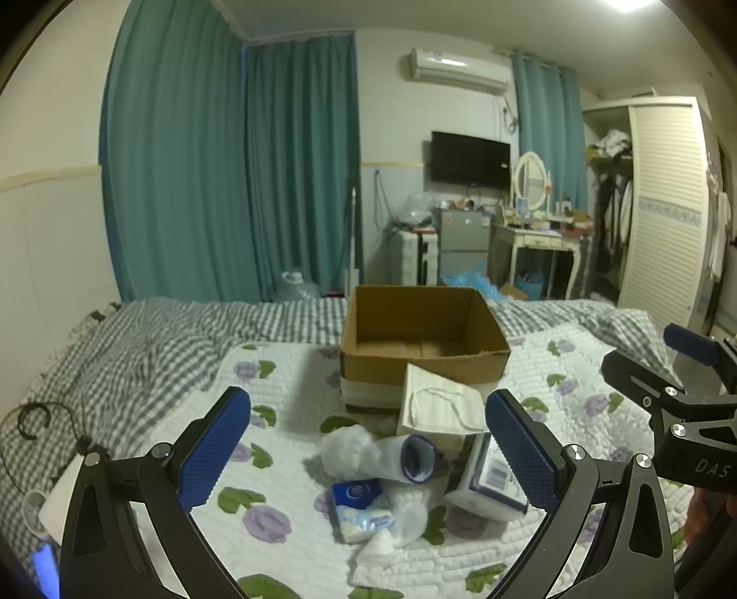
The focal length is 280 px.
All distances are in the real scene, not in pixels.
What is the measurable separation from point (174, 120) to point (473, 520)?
5.571ft

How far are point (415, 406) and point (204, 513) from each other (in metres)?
0.236

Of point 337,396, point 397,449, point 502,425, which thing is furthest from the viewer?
point 337,396

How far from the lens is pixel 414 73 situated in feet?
5.401

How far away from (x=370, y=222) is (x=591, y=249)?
200.3 cm

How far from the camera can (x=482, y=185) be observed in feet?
6.795

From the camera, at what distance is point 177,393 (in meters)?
0.302

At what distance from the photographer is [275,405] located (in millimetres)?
395

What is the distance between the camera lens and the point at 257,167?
1973mm

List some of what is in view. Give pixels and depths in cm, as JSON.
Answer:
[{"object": "blue cuff", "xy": [392, 456], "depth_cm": 24.0}, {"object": "grey checked blanket", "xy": [152, 350], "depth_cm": 38.4}, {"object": "blue tissue pack", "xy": [359, 507], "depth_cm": 23.8}]

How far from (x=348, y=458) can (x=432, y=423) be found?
9.6 cm

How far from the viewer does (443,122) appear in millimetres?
1899

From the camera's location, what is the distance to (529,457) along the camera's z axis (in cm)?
7.0

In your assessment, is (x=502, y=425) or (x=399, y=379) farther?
(x=399, y=379)

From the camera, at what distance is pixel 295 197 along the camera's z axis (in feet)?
7.007

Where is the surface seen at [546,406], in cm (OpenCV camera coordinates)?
(28.4, 15.1, 36.5)

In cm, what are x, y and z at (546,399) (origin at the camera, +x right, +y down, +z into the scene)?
(29.3, 14.5, 37.8)

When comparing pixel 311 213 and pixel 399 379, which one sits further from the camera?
pixel 311 213
